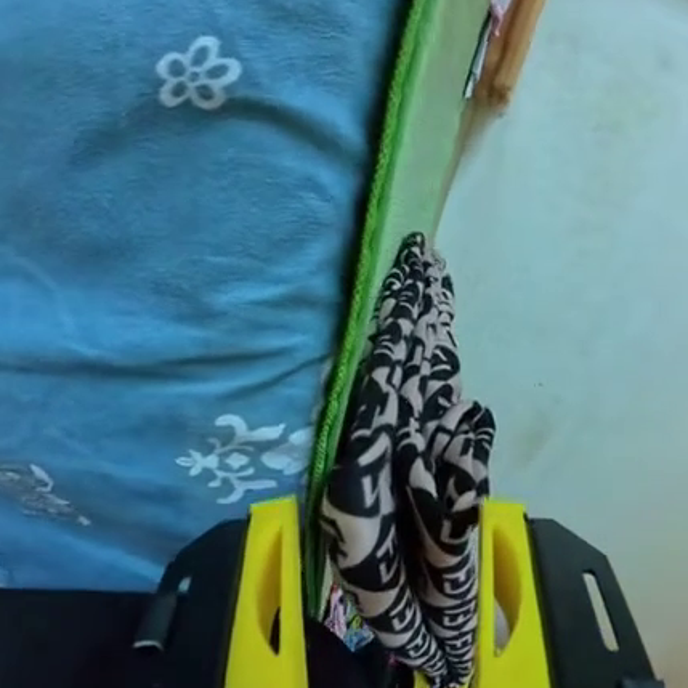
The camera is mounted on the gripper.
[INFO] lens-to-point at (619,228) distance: 1.2 m
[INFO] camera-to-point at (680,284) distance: 1.2 m
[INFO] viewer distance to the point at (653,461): 1.4 m
